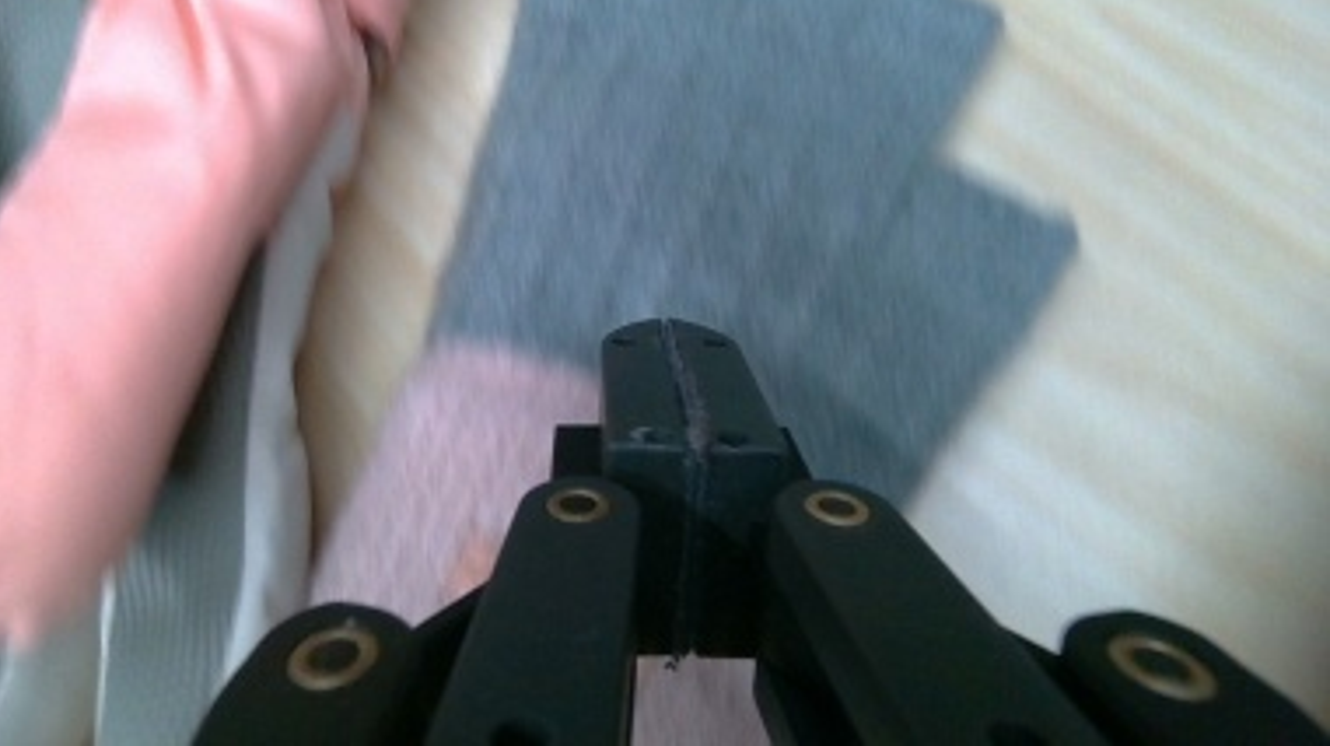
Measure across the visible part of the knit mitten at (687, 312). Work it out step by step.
True size ≈ 9.8 cm
Edge pixels: (460, 232), (965, 410)
Size in pixels = √((965 - 460)² + (410 - 232)²) = 535 px
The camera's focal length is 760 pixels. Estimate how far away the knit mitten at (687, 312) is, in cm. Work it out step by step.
Distance from the camera = focal length · true size / size in pixels = 760 · 9.8 / 535 = 13.9 cm
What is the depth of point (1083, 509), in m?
0.13
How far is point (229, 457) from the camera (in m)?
0.11
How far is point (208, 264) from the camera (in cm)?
10.4
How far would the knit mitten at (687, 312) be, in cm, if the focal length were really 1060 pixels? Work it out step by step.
Distance from the camera = focal length · true size / size in pixels = 1060 · 9.8 / 535 = 19.4 cm
